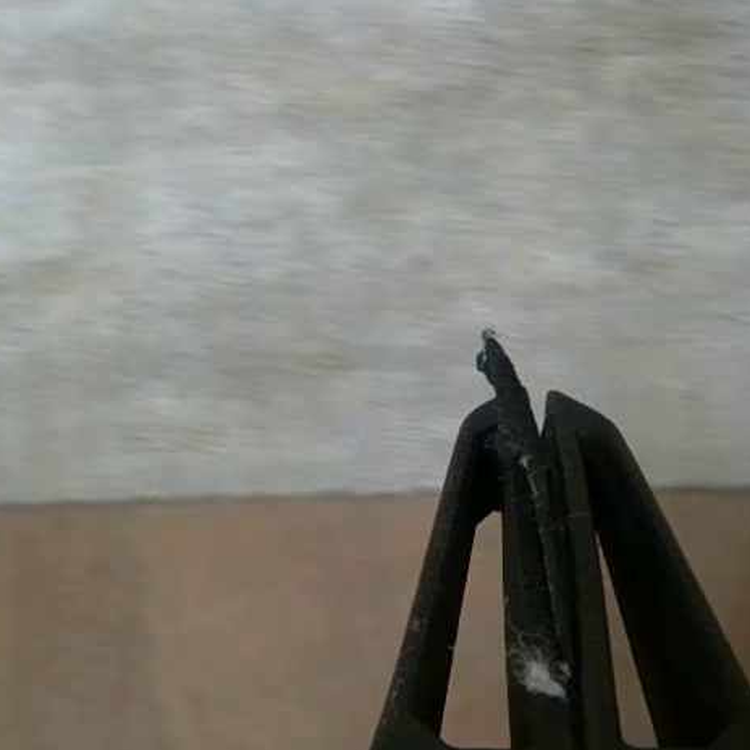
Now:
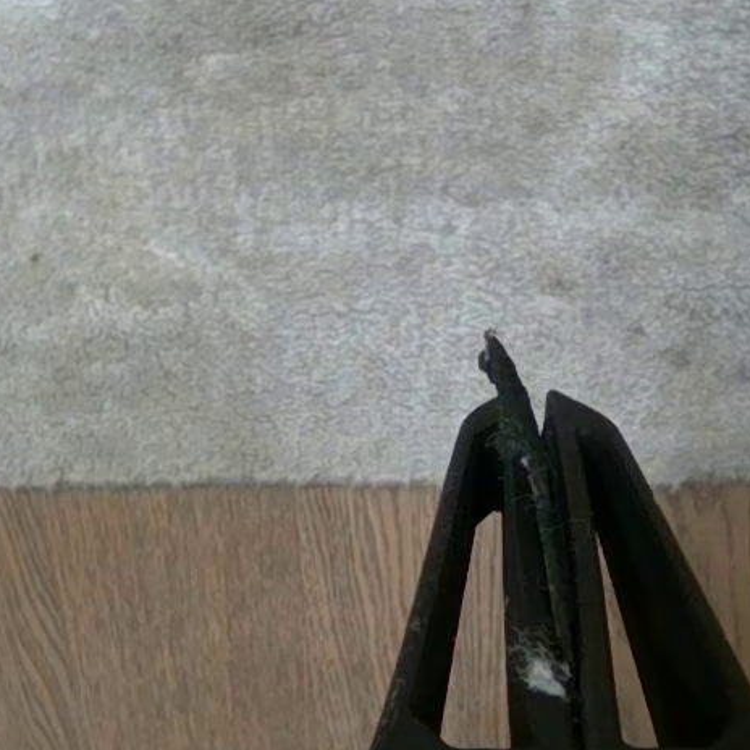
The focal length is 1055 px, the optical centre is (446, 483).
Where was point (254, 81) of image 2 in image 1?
[667, 83]
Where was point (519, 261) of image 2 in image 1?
out of view
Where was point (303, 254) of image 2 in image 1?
[695, 257]
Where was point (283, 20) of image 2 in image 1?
[706, 21]
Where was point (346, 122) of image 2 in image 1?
out of view
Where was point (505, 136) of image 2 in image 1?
out of view
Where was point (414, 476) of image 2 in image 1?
out of view
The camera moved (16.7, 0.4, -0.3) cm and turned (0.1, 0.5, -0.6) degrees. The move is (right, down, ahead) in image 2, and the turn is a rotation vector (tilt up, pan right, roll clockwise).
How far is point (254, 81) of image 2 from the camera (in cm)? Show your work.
Match in image 1: (667, 83)
Lens distortion: small
With the camera's turn undone = (667, 83) rotated by (-0.1, -0.5, 0.6) degrees = (661, 88)
Disparity in x = 661 - 254 = 407 px
Pixels from centre = 661 - 446 = 215 px
Depth = (focal length * move right - pixels from centre * move ahead) / disparity = (1055 * 16.7 - 215 * (-0.3)) / 407 = (17618.5 - (-64.5)) / 407 = 17683 / 407 = 43.4 cm
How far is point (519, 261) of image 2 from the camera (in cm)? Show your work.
Match in image 1: out of view, so can't triangulate
Depth by eye ≈ 45.4 cm
